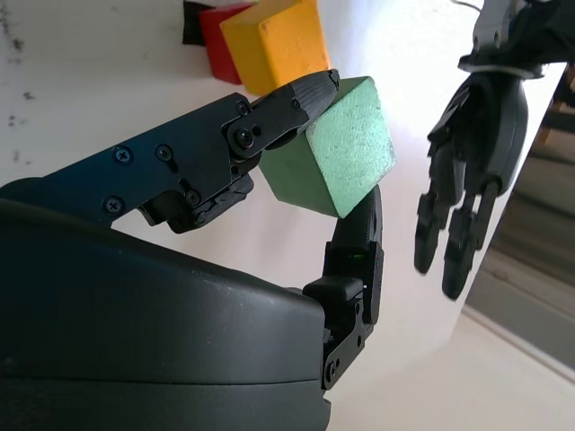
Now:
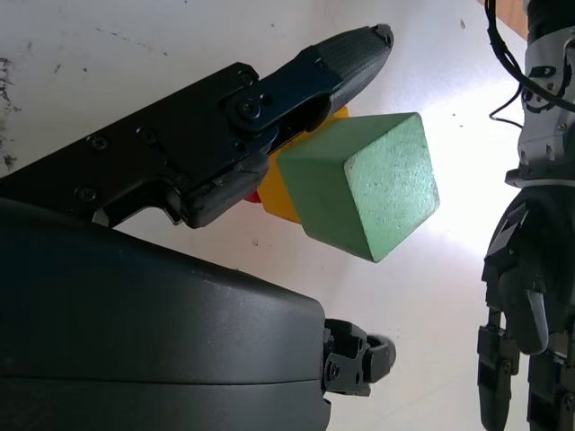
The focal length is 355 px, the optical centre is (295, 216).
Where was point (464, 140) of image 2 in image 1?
[433, 24]
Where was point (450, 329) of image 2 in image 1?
[407, 201]
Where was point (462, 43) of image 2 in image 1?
out of view
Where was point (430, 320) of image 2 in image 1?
[390, 193]
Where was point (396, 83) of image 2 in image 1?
out of view
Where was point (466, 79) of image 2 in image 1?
out of view
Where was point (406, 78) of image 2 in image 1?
out of view
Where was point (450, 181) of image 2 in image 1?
[415, 67]
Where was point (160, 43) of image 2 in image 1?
out of view
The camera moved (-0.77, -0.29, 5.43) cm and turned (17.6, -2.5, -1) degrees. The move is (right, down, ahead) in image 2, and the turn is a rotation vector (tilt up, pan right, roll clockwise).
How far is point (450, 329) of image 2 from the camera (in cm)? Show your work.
Same point in image 1: (407, 201)
Lens distortion: small
Corrected for the turn = (407, 201) rotated by (-17.6, 2.5, 1) degrees = (428, 315)
Parallax in x = 428 - 450 = -22 px
Pixels from centre = 428 - 295 = 133 px
Depth = (focal length * move right - pixels from centre * move ahead) / parallax = (355 * (-0.77) - 133 * 5.43) / (-22) = (-273.35 - 722.19) / (-22) = -995.54 / (-22) = 45.3 cm
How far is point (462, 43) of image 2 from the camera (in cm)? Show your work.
Same point in image 1: out of view, so can't triangulate
Depth by eye ~ 35.5 cm
